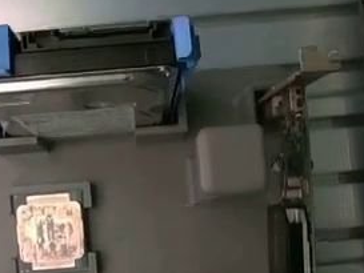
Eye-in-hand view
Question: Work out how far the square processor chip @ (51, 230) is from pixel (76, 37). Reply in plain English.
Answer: Close to 0.161 m.

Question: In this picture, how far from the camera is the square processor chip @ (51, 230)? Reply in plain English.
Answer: That's 0.337 m.

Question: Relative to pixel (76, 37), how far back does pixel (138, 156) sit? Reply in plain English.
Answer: Roughly 0.141 m.

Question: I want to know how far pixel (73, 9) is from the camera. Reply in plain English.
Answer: Looks like 0.382 m.

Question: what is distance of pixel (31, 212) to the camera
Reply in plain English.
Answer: 0.338 m, roughly.

